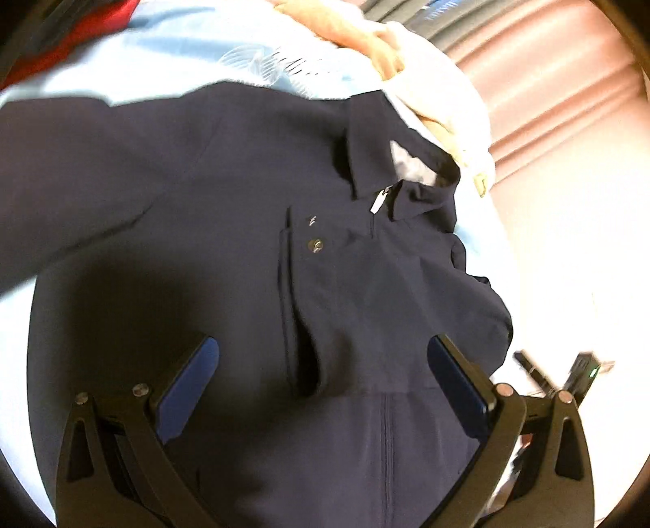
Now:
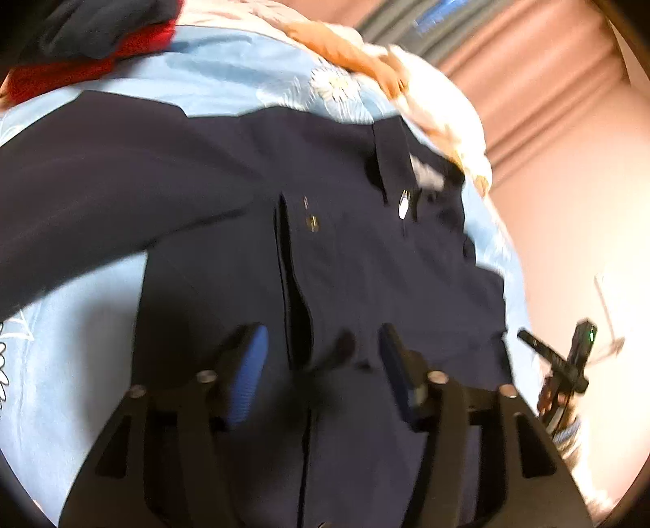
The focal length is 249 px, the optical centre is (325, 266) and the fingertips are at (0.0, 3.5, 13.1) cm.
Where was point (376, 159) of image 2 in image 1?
[346, 144]
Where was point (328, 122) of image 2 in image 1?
[289, 98]
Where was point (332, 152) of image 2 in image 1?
[290, 136]
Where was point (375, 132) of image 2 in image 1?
[348, 109]
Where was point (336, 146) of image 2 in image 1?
[294, 128]
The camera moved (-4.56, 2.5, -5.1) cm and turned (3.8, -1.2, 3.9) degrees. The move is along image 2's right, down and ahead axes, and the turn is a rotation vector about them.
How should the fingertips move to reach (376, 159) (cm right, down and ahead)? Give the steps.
Match in image 1: (346, 144)
Lens distortion: too large to triangulate
Estimated depth: about 28.8 cm
Right of the camera: about 6.4 cm
Down from the camera: about -13.5 cm
From the fingertips = (right, down, depth) - fingertips = (6.4, -13.5, 28.8) - (0.0, 3.5, 13.1) = (6.4, -17.0, 15.7) cm
Between the fingers? no
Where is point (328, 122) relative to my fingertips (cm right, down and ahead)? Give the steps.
Match in image 1: (289, 98)
Lens distortion: too large to triangulate
Estimated depth: about 25.3 cm
Right of the camera: about 0.3 cm
Down from the camera: about -16.6 cm
From the fingertips = (right, down, depth) - fingertips = (0.3, -16.6, 25.3) - (0.0, 3.5, 13.1) = (0.3, -20.1, 12.2) cm
Between the fingers? no
